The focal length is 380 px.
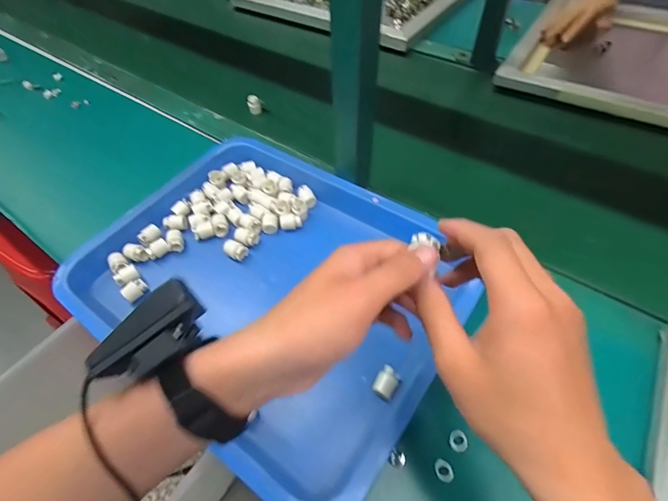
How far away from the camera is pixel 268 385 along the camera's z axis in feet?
0.729

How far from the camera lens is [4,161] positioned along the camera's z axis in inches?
30.75

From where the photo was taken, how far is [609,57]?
44.93 inches

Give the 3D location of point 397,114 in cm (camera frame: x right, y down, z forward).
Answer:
(12.5, -27.2, 76.1)

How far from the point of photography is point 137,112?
1.024 metres

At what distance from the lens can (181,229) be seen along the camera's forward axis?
0.523 metres

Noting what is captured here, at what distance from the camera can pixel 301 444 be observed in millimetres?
390

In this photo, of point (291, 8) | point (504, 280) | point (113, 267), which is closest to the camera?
point (504, 280)

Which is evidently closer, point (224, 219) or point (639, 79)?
point (224, 219)

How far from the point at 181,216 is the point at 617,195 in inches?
29.14

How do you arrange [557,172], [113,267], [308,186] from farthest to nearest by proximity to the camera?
[557,172]
[308,186]
[113,267]

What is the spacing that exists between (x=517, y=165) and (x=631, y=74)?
69.2 cm

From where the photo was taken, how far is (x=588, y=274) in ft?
2.332

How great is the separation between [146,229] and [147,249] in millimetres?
38

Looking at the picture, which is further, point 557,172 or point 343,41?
point 557,172

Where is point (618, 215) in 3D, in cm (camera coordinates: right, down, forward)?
(50.6, -6.2, 69.0)

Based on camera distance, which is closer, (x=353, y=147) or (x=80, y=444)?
(x=80, y=444)

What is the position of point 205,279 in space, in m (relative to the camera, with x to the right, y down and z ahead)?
(-0.169, 0.038, 0.489)

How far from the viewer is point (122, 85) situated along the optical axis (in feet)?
2.606

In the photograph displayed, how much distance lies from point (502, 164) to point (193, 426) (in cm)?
74.9

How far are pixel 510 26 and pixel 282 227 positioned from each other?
0.742m

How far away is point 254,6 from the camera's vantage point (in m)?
1.041

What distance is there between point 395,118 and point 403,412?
1.946 feet
